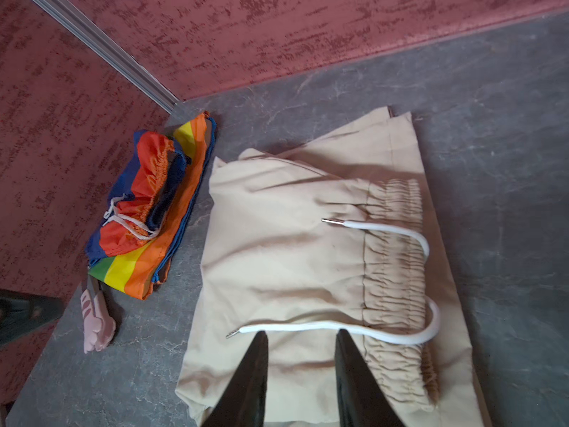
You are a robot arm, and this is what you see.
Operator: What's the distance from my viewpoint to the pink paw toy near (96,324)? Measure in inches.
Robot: It's about 15.4 in away.
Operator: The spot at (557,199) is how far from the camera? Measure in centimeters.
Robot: It's 17.1 cm away.
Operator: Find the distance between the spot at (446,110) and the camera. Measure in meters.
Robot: Maybe 0.244 m.
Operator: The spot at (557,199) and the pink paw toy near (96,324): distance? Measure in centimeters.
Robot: roughly 57.2 cm
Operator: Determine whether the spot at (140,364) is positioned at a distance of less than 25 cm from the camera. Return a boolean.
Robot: False
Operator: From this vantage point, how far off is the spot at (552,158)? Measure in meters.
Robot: The camera is 0.181 m from the spot at (552,158).
